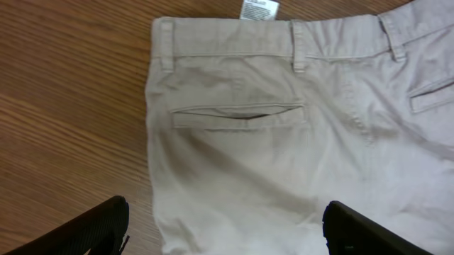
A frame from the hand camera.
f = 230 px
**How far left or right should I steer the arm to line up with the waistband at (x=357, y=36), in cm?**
Probably 14.2 centimetres right.

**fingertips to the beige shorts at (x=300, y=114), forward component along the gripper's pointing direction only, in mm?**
176 millimetres.

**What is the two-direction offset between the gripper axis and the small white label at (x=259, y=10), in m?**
Move 0.034 metres right and 0.078 metres up.

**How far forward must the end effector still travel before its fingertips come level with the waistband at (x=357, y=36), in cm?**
Around 19.9 centimetres to go.

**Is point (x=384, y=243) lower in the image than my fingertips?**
Yep.

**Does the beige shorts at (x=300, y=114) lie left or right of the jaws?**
Hmm, right.

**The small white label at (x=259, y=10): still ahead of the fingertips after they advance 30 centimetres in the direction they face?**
Nope.

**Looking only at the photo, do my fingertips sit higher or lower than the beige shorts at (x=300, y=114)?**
In the photo, the fingertips appear lower than the beige shorts at (x=300, y=114).

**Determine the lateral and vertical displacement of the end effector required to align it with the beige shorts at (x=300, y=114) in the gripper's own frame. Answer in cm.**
The gripper should go 8.4 centimetres right and 3.1 centimetres down.

